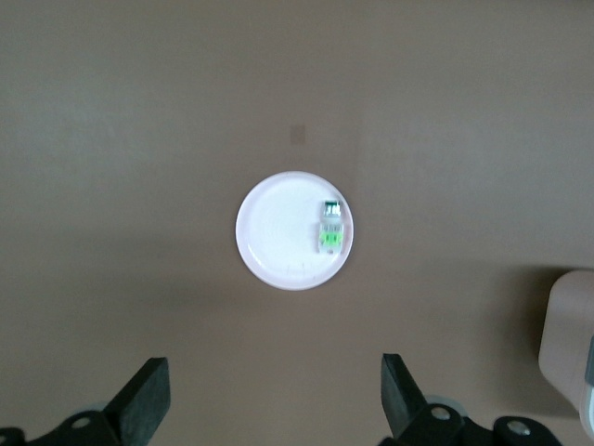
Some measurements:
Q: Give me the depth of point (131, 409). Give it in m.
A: approximately 0.12 metres
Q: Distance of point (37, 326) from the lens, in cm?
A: approximately 60 centimetres
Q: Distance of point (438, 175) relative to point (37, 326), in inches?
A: approximately 28 inches
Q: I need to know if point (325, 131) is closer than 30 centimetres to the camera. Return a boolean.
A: false
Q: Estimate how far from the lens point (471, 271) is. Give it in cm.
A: approximately 59 centimetres
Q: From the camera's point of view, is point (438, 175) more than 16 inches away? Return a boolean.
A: true
